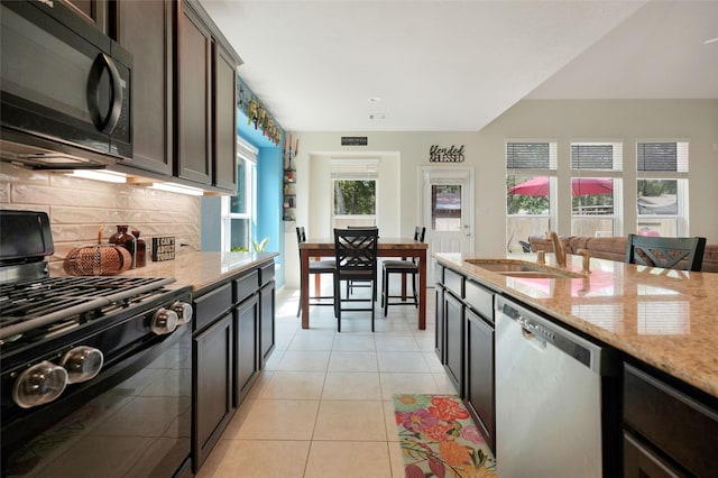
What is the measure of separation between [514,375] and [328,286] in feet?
14.7

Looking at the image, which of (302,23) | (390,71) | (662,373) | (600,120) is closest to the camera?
(662,373)

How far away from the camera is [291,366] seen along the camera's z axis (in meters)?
2.45

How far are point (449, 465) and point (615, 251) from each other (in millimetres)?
3086

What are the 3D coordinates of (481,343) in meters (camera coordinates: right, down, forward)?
(0.57, 0.48, 1.45)

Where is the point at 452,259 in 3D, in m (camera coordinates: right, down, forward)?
(0.62, 0.14, 2.10)

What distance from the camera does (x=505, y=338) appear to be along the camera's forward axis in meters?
1.16

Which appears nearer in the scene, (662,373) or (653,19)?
(662,373)

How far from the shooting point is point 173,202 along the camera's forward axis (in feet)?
7.21

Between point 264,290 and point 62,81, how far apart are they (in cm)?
150

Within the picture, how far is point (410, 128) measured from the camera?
5.34 m

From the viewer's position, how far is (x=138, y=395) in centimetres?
90

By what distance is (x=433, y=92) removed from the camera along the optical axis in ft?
12.6

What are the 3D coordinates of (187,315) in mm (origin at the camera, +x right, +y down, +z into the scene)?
(-596, 268, 1096)

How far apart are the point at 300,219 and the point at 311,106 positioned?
1914 millimetres

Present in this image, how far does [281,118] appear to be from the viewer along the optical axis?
4824 millimetres

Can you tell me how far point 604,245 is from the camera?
11.4ft

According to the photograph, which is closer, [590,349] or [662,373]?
[662,373]

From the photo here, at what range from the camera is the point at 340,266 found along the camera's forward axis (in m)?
3.40

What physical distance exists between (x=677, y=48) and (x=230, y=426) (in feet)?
20.7

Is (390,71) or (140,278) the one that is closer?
(140,278)

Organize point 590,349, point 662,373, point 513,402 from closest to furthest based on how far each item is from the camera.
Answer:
point 662,373 → point 590,349 → point 513,402

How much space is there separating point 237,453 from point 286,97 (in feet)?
12.4
